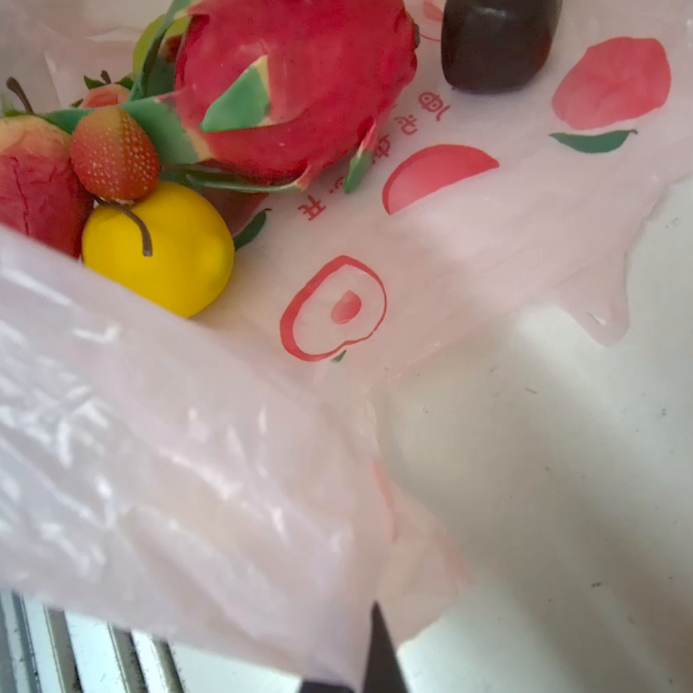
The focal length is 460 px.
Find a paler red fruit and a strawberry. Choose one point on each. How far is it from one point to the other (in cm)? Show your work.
Paler red fruit: at (24, 174), depth ≈ 19.7 cm
Strawberry: at (114, 154), depth ≈ 19.4 cm
Gap in the image plane ≈ 4.0 cm
Depth gap = 19.7 - 19.4 = 0.3 cm
Distance = √(gap in the image plane² + depth gap²) = √(4.0² + 0.3²) = 4.0 cm
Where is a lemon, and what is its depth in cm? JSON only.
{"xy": [161, 254], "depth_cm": 21.1}
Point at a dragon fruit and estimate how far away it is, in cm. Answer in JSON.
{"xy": [297, 67], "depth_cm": 19.4}
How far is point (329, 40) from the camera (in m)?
0.196
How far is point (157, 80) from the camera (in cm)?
22.1
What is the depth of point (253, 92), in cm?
19.2
